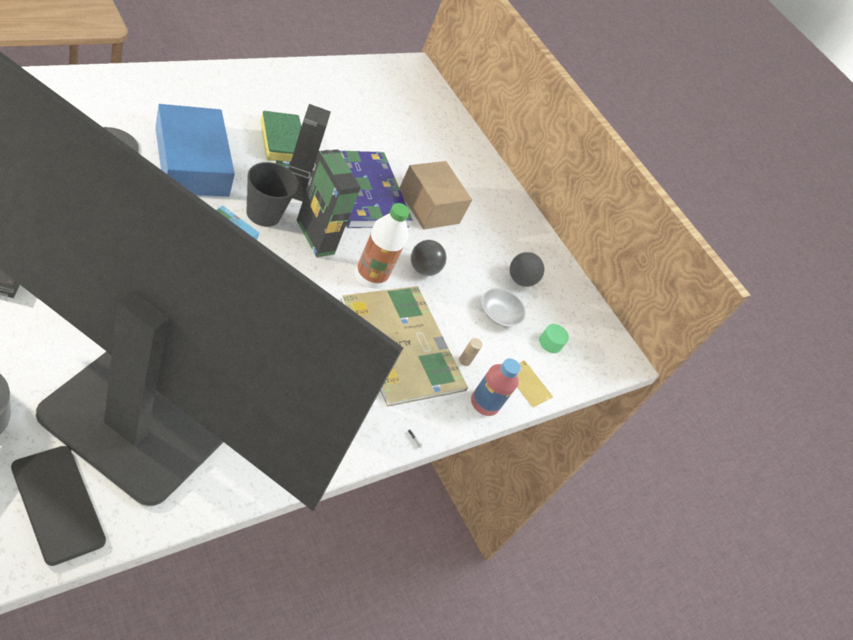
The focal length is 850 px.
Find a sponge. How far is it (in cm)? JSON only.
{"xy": [279, 134], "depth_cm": 162.8}
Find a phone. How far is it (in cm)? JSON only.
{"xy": [57, 505], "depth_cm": 108.4}
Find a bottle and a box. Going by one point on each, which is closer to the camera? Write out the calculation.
Bottle: pixel (383, 248), depth ≈ 143.0 cm
Box: pixel (434, 195), depth ≈ 161.0 cm
Compare the depths: 143.0 < 161.0
Answer: bottle
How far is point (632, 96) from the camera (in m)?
4.03
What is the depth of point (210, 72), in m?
1.72
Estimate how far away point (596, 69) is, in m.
4.07
